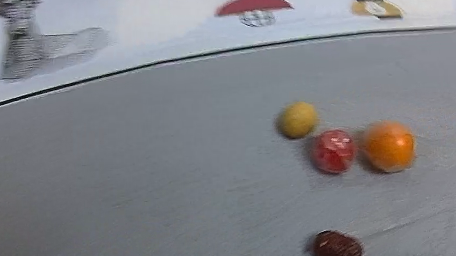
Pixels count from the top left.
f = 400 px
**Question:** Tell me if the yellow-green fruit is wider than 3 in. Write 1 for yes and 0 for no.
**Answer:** 0

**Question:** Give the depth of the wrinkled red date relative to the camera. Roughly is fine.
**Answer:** 10 in from the camera.

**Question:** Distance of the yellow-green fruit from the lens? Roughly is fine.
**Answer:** Its depth is about 12 in.

